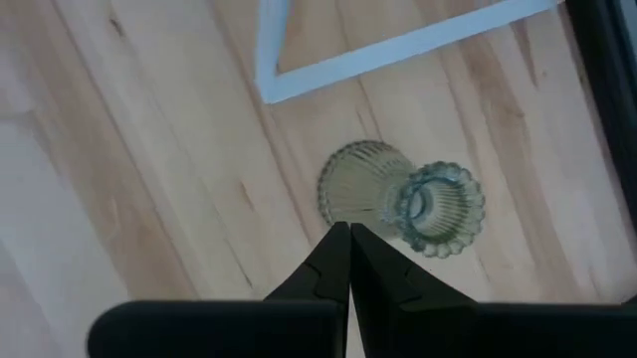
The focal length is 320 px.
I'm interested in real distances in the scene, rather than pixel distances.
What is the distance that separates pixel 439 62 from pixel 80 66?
22.4 cm

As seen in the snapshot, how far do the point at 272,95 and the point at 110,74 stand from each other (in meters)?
0.09

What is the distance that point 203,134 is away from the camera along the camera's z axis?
19.7 centimetres

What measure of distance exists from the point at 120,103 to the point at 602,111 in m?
0.34

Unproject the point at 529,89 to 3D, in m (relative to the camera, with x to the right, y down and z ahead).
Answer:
(0.157, -0.067, 0.242)

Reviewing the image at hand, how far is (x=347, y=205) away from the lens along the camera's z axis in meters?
0.21

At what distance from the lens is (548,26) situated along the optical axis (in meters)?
0.24

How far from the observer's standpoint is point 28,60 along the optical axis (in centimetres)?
17.7

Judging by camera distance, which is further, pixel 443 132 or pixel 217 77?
pixel 443 132

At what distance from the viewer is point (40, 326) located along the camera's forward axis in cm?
18.3

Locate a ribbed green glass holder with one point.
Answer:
(402,202)

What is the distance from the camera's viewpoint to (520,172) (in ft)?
0.80

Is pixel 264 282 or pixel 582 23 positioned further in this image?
pixel 582 23

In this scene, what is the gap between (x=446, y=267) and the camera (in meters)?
0.24

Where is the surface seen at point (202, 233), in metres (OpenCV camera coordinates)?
(-0.072, 0.033, 0.199)

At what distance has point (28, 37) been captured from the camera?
0.18 m

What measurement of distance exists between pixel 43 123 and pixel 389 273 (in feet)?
0.68
